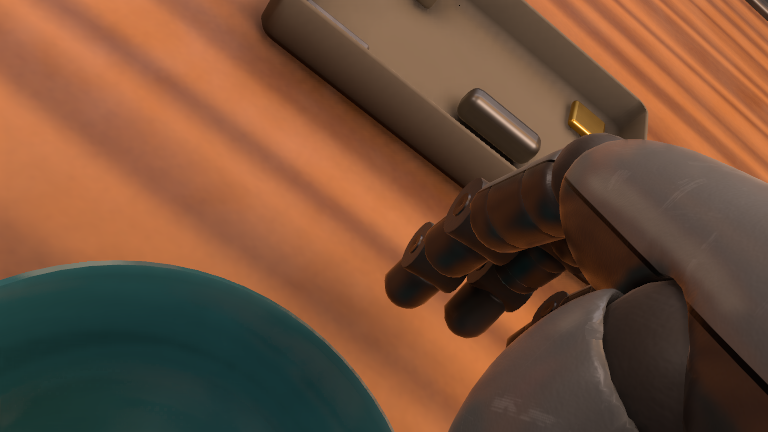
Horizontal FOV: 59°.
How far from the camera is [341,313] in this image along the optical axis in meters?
0.26

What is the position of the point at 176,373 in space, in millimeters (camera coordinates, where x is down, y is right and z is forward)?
(44, -58, 188)

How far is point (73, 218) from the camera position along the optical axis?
217 mm

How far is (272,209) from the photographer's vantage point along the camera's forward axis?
26.4 cm

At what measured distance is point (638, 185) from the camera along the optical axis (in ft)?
0.34

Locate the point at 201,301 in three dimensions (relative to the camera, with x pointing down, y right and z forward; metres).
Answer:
(0.022, -0.048, 0.176)

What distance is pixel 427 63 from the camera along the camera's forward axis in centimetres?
37.7

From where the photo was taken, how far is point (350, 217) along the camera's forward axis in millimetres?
285

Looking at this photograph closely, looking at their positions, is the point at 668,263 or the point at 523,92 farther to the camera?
the point at 523,92

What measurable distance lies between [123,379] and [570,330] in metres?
0.14

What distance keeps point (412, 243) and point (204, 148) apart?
10.6cm

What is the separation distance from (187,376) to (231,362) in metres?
0.01

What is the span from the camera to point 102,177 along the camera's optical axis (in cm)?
23.1

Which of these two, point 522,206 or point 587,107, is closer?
point 522,206

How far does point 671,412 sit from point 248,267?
0.609ft

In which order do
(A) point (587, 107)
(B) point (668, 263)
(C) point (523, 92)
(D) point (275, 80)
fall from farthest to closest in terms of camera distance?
(A) point (587, 107)
(C) point (523, 92)
(D) point (275, 80)
(B) point (668, 263)

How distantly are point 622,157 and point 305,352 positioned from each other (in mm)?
104

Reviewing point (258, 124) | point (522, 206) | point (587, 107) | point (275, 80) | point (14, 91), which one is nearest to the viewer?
point (522, 206)

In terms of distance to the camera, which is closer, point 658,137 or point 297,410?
point 297,410

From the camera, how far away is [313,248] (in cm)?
26.5

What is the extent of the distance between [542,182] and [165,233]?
142 mm

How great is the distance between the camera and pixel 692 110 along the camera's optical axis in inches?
22.56

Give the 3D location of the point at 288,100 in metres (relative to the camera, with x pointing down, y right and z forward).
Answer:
(-0.052, -0.043, 0.303)
